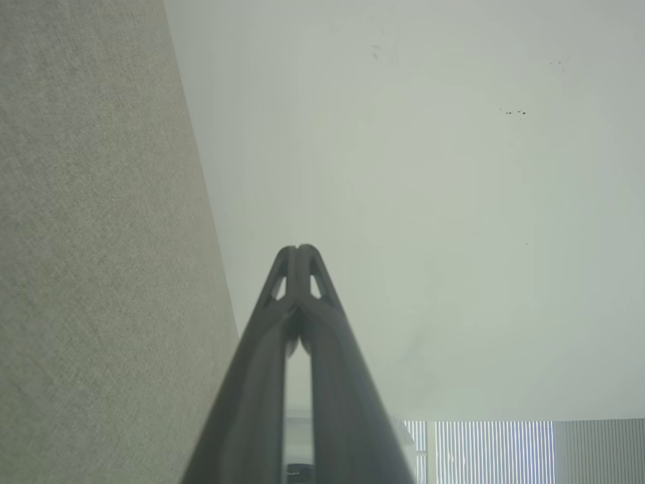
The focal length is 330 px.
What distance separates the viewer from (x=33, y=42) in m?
0.137

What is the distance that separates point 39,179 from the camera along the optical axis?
14.6 cm

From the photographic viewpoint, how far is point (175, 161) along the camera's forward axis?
274 millimetres

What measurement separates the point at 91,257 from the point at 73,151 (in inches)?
2.32

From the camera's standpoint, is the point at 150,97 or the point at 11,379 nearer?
the point at 11,379

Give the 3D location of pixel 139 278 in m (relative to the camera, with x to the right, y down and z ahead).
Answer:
(-0.129, 0.026, 0.227)

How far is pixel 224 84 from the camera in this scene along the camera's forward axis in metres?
0.495

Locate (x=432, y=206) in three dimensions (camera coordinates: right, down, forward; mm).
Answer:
(190, -62, 572)

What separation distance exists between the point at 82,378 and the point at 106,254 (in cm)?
7.1

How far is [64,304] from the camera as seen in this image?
16.4 cm

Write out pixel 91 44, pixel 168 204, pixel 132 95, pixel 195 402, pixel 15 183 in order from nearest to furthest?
pixel 15 183, pixel 91 44, pixel 132 95, pixel 168 204, pixel 195 402

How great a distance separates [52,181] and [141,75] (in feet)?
0.365

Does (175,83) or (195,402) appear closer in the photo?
(175,83)

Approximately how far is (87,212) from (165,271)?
0.313ft

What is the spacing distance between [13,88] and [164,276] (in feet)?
0.529

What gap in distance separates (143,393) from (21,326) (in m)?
0.121

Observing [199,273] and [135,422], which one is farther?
[199,273]

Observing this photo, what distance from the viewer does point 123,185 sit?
0.206 meters

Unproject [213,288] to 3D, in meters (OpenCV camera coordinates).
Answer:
(-0.124, 0.053, 0.372)

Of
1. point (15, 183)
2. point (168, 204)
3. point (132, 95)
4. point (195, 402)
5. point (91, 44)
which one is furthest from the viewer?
point (195, 402)

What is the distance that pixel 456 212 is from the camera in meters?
0.577

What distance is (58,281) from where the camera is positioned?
6.30 inches

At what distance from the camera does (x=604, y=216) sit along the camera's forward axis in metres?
0.585
